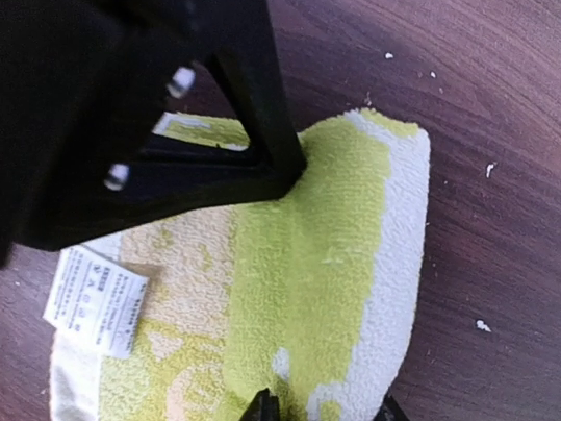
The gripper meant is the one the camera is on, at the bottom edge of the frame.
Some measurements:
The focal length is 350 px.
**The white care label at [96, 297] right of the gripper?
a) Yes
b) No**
b

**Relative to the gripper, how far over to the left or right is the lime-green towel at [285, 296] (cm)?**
left by 1.2 cm

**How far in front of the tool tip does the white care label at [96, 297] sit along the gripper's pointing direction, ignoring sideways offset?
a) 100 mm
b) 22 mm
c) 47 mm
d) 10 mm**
b

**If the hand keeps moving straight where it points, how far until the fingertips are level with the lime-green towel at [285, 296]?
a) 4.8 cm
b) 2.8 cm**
b

